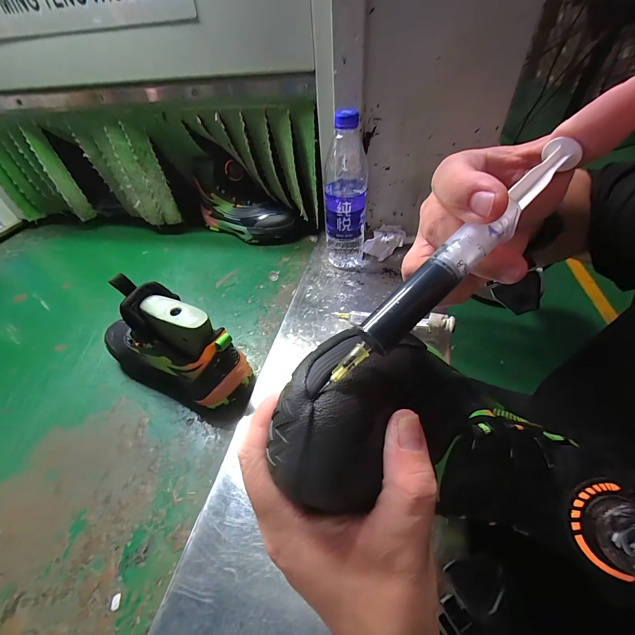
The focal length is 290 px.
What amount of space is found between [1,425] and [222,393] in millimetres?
309

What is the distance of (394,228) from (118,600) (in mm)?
605

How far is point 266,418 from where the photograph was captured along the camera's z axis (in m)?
0.141

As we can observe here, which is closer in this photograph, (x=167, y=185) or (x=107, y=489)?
(x=107, y=489)

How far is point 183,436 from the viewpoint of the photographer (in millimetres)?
362

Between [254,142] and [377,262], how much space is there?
0.315m

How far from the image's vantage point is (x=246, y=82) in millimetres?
457

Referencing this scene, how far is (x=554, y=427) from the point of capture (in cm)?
27.3

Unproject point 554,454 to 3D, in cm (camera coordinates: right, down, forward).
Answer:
(13.1, 7.6, 16.3)

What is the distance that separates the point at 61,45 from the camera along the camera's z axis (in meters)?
0.462

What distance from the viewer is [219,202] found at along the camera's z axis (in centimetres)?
65.7

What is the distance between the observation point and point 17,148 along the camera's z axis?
643 mm

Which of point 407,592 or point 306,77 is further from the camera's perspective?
point 306,77

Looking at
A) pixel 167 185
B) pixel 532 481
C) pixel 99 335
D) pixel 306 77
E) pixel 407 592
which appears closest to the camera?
pixel 407 592

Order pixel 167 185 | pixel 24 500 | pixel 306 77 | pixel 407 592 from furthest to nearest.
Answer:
pixel 167 185 → pixel 306 77 → pixel 24 500 → pixel 407 592

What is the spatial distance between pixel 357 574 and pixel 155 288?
324 millimetres

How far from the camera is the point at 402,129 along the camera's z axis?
45.9 centimetres

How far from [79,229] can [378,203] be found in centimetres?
78.0

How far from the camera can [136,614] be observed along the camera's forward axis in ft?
0.829

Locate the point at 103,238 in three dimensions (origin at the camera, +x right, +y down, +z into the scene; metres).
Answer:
(-0.543, -0.201, 0.745)

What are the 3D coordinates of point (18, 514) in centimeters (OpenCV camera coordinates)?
(-31.9, 21.1, 31.4)

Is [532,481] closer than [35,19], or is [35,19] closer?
[532,481]

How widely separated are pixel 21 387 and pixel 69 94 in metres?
0.513
